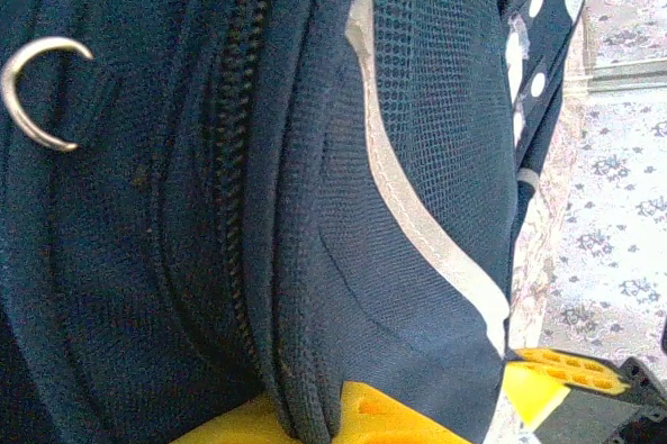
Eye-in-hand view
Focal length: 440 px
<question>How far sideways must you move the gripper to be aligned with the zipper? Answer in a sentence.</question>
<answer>The left-right offset of the zipper with respect to the end effector is 1.1 centimetres left.</answer>
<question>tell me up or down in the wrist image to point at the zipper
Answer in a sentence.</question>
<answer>To aim directly at the zipper, the end effector must shift, in its own camera frame, up.</answer>
